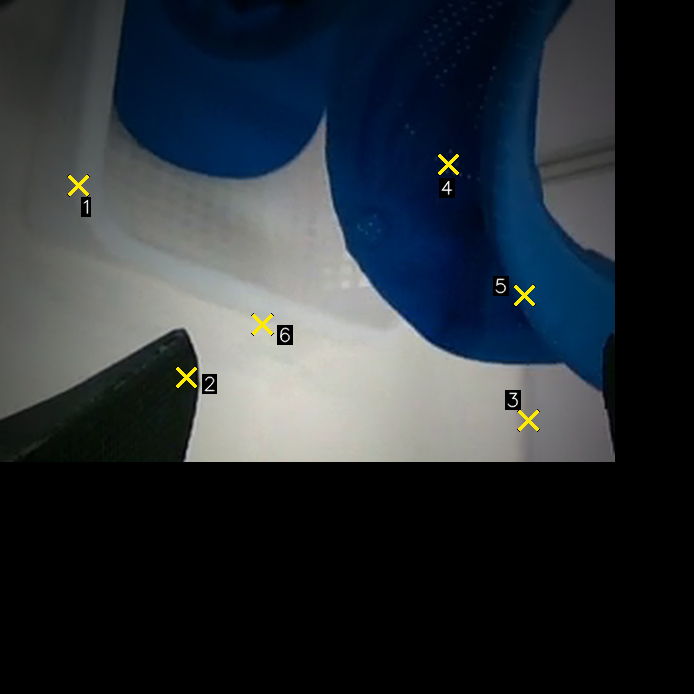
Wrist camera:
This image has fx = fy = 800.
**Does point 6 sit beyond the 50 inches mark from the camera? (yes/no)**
no

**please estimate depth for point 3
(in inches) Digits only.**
34.7

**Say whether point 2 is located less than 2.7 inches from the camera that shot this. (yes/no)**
no

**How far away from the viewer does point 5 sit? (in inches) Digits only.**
8.9

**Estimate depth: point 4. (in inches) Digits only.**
12.2

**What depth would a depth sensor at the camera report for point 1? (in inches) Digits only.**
14.0

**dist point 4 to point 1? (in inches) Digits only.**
6.2

